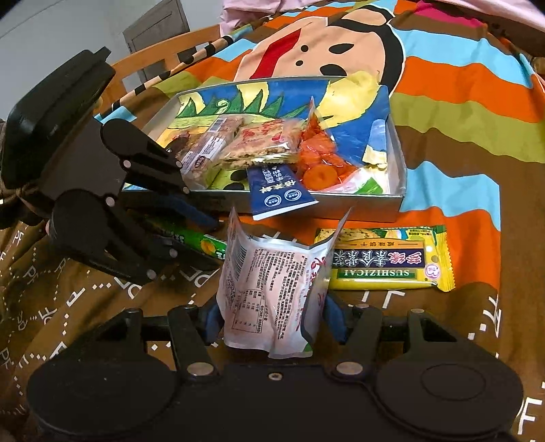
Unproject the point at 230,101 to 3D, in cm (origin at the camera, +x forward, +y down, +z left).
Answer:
(38.5, -22.5, 7.5)

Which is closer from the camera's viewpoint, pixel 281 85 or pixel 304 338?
pixel 304 338

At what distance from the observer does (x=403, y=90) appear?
11.85 inches

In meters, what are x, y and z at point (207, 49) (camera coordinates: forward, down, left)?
(0.515, -0.478, 0.173)

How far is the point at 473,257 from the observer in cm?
14.3

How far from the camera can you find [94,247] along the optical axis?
0.132m

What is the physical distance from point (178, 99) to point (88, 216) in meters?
0.366

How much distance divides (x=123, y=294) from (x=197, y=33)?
2.629ft

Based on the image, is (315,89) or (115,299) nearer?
(115,299)

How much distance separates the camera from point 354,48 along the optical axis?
1.147 feet

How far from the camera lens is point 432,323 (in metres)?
0.074

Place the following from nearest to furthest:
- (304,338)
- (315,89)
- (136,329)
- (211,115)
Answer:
(136,329) → (304,338) → (315,89) → (211,115)

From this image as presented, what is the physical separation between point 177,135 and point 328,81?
0.245 meters

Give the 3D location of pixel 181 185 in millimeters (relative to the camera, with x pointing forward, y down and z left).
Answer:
(216, -44, 84)

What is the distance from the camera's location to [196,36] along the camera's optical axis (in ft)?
1.955

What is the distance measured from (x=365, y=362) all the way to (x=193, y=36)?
88.6cm

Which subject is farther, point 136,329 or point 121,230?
point 121,230

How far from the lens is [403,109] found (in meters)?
0.286

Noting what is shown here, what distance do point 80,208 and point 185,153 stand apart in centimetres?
17.9

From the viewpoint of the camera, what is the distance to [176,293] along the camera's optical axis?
205 millimetres

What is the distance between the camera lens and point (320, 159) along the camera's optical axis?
235 millimetres

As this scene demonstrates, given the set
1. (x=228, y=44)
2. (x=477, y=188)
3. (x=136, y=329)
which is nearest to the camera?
(x=136, y=329)

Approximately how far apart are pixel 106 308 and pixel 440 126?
423 mm
